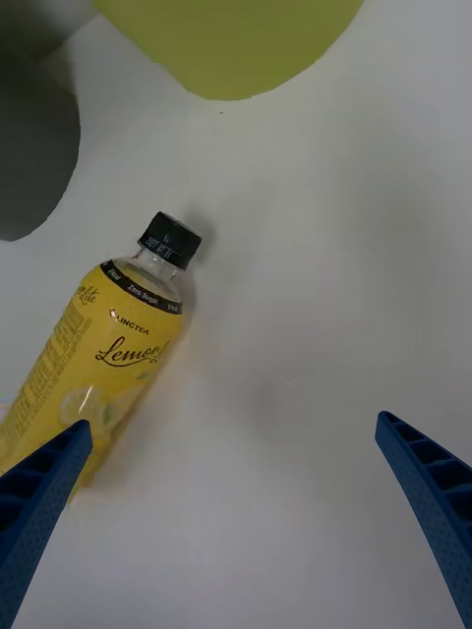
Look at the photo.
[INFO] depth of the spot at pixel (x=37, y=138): 11.8 in
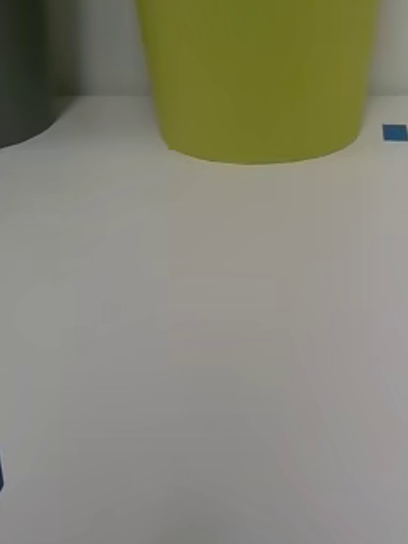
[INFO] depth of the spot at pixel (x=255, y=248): 14.0 in
